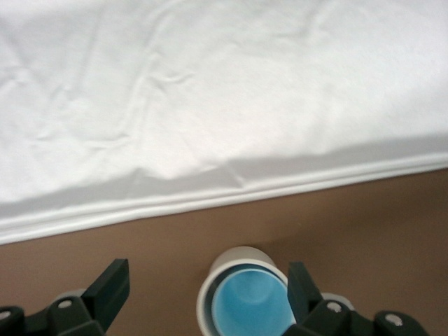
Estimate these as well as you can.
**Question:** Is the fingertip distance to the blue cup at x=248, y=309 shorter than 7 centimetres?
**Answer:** no

